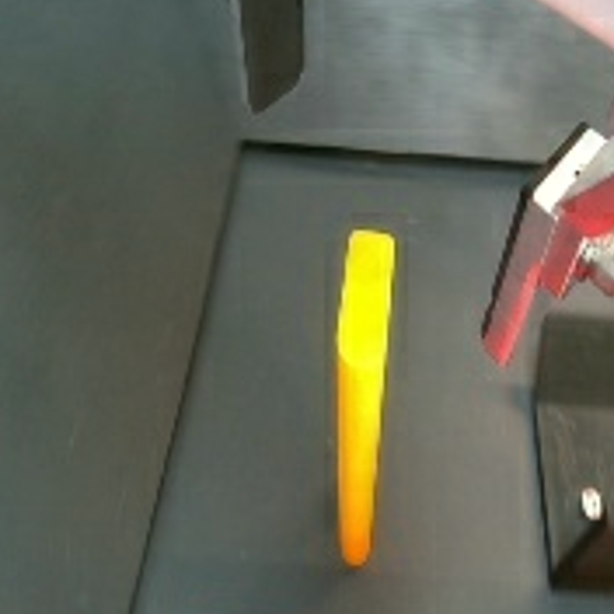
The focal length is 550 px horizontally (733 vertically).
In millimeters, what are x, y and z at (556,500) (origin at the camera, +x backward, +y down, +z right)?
(-282, 77, 133)

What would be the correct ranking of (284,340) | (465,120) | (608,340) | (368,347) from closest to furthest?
(368,347) < (608,340) < (284,340) < (465,120)

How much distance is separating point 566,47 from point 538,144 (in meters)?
0.054

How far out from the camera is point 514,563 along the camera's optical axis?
10.87 inches

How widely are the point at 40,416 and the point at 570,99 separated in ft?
1.198

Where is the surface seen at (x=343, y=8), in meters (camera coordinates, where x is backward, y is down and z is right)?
(-0.391, -0.162, 0.027)

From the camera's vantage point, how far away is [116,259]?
31.2 cm

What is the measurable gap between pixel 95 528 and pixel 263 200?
201 mm

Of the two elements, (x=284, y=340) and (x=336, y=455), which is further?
(x=284, y=340)

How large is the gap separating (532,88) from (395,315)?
0.163m

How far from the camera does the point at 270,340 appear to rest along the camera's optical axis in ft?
1.129

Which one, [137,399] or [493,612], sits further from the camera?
[137,399]

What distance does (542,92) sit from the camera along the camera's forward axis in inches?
14.91

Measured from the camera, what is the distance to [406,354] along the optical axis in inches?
13.17

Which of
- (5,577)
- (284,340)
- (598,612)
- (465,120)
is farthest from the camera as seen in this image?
(465,120)

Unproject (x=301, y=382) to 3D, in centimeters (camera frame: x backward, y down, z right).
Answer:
(-33.0, 3.4, -0.3)

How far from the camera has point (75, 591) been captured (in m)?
0.255

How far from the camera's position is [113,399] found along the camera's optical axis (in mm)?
291

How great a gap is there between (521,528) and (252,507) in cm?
14.4

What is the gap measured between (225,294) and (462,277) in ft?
0.514

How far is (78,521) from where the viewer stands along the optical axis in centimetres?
26.4

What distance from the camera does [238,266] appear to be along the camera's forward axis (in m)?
0.372

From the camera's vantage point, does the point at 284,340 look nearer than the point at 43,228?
No
